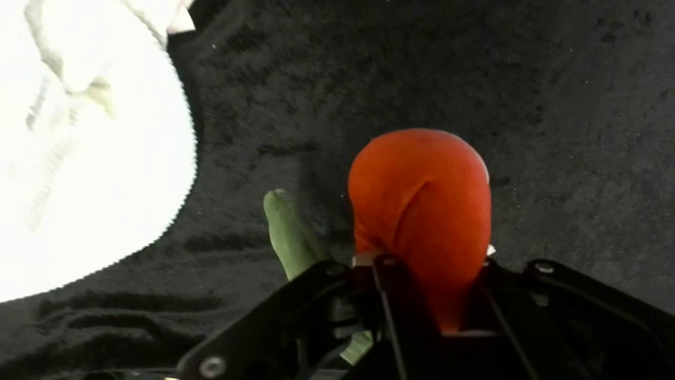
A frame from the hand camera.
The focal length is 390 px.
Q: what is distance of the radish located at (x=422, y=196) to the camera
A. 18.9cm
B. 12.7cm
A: B
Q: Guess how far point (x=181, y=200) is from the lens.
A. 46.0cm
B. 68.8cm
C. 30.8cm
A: C
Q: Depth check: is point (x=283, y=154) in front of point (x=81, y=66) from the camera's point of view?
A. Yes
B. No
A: B
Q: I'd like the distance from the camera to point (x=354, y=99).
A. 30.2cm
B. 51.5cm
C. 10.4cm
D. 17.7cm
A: A
